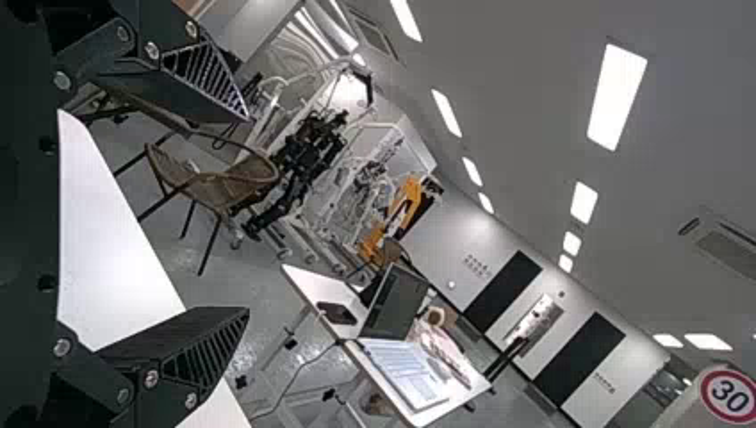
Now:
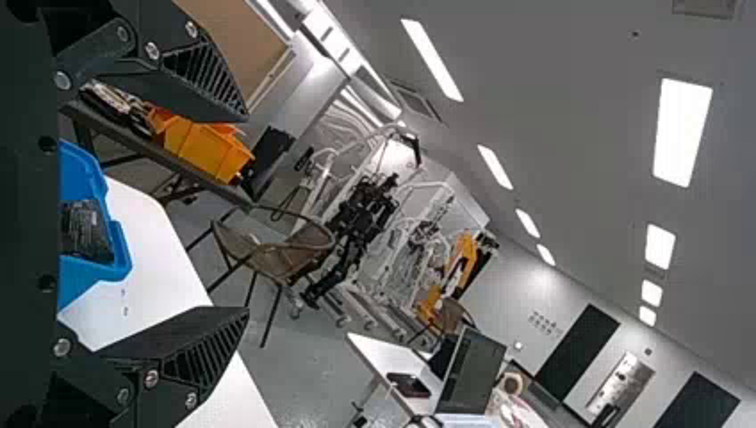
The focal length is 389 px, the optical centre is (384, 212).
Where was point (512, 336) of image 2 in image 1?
[447, 276]
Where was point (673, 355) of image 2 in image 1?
[580, 298]
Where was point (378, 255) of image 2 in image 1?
[324, 192]
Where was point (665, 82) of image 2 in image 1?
[609, 48]
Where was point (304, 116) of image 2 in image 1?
[253, 38]
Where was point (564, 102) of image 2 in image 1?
[518, 55]
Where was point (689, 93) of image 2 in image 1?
[628, 61]
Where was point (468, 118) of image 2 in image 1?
[425, 60]
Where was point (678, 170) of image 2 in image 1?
[608, 135]
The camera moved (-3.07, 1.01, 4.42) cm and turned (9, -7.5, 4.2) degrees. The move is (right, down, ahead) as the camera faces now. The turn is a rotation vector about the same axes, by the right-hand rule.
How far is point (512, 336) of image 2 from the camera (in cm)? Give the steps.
In image 1: (447, 276)
Lens distortion: small
Corrected for the turn = (447, 276) rotated by (-9, 7.5, -4.2) degrees = (512, 337)
Shift in y = 337 - 336 = 1 px, too small to triangulate
Depth: about 668.7 cm
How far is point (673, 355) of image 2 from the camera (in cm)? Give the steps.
In image 1: (580, 298)
Lens distortion: small
Corrected for the turn = (580, 298) rotated by (-9, 7.5, -4.2) degrees = (670, 356)
Shift in x = 670 - 673 = -3 px, too small to triangulate
Depth: about 649.9 cm
